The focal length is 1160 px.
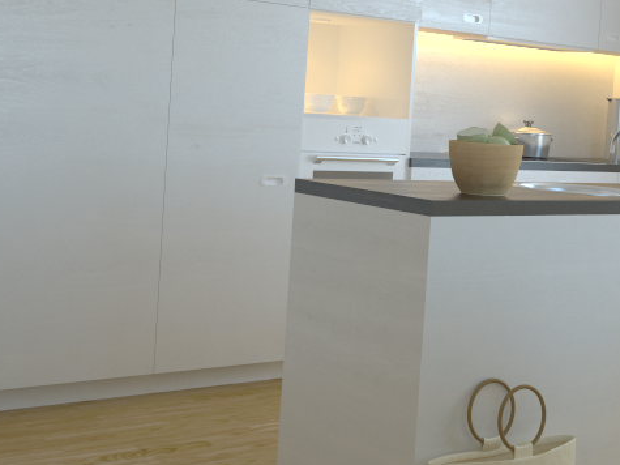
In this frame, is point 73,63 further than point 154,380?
No

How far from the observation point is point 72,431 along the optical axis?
406cm

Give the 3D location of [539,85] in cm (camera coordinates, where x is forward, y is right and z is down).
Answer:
(631, 128, -82)

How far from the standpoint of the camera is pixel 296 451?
10.9 feet

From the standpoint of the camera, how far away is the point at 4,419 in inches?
164

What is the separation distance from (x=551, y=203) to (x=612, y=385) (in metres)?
0.61

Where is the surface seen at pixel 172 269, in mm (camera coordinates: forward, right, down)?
(4491, -517, 138)

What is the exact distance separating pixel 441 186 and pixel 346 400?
0.69 meters

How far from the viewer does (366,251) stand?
9.96 feet

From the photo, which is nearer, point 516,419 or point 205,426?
point 516,419

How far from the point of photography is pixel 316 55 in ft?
17.8

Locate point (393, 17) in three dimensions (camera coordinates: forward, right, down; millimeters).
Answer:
(4936, 359, -927)

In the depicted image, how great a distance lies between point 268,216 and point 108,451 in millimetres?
1233

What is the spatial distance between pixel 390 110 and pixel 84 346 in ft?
5.72

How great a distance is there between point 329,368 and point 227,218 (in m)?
1.53

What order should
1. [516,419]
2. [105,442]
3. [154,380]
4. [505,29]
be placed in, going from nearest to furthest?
[516,419], [105,442], [154,380], [505,29]

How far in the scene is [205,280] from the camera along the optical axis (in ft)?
15.0

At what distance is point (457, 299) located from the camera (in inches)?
114

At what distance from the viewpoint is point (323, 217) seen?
3.19 m

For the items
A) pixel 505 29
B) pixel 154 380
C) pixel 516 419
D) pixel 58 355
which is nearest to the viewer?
pixel 516 419

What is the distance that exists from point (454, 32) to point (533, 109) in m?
1.04

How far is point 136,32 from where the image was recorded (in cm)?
427

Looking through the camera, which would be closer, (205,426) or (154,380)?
(205,426)
